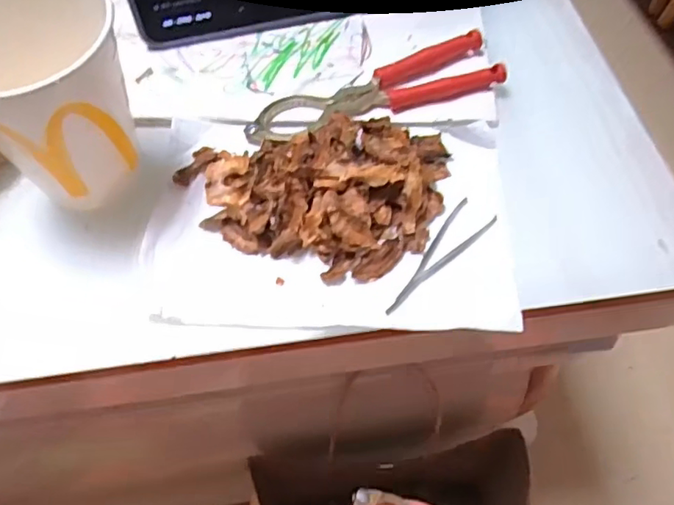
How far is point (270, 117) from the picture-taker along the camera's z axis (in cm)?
35.2

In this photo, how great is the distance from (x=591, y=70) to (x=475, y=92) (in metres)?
0.080

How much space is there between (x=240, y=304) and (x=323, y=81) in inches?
6.34

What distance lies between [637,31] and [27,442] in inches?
46.83

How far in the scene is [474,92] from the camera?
358 millimetres

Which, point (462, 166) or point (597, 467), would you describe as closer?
point (462, 166)

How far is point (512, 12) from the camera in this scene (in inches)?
15.40

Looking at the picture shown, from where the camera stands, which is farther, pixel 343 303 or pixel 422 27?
pixel 422 27

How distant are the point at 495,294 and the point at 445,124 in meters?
0.115

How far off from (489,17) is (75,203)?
0.947 ft

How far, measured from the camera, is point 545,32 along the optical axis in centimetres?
38.2

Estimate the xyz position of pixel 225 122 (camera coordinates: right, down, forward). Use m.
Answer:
(-0.068, -0.079, 0.354)

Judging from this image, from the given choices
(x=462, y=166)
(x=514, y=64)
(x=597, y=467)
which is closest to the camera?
(x=462, y=166)

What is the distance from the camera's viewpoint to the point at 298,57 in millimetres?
384

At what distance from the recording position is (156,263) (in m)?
0.298

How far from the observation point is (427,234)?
0.990 feet

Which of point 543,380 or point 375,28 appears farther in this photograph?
point 543,380

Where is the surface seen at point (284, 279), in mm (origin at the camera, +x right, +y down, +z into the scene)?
(-27, 14, 295)

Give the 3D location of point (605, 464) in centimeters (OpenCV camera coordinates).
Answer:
(33.7, 26.7, 73.0)

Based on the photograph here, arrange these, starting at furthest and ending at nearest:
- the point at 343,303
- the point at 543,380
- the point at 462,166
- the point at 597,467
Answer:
1. the point at 597,467
2. the point at 543,380
3. the point at 462,166
4. the point at 343,303

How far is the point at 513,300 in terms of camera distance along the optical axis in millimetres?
284

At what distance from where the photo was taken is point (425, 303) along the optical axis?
28.5 centimetres

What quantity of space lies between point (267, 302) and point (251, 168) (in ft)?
0.254
